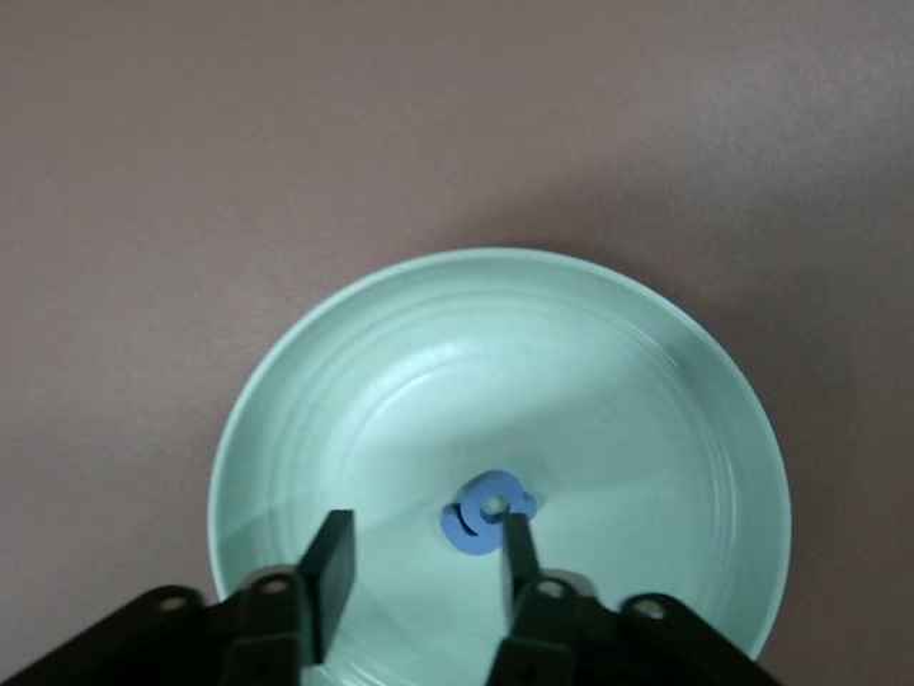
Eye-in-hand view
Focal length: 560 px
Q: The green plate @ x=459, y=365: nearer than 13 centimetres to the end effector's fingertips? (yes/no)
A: Yes
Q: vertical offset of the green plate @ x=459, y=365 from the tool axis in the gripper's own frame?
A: 5.2 centimetres up
